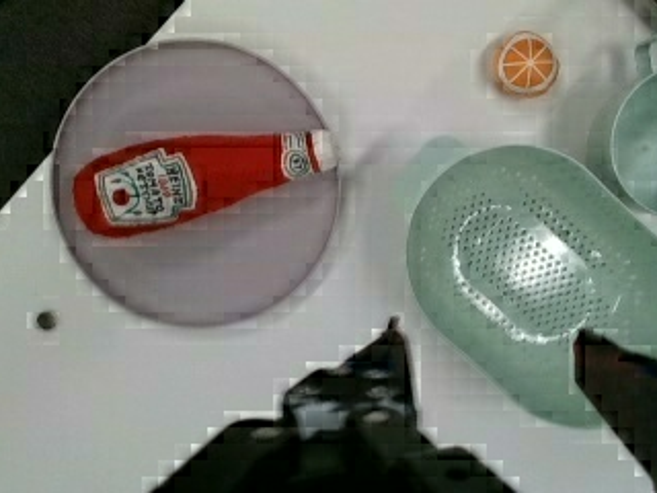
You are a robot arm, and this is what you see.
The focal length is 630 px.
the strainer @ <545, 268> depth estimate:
528 millimetres.
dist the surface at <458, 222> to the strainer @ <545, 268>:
83 millimetres.
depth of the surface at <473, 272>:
536 millimetres.
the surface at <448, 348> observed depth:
569 millimetres.
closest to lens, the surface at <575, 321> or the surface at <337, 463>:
The surface at <337, 463>.
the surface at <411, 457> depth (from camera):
91 millimetres.
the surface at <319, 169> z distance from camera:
545 millimetres.
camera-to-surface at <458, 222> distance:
531 millimetres.
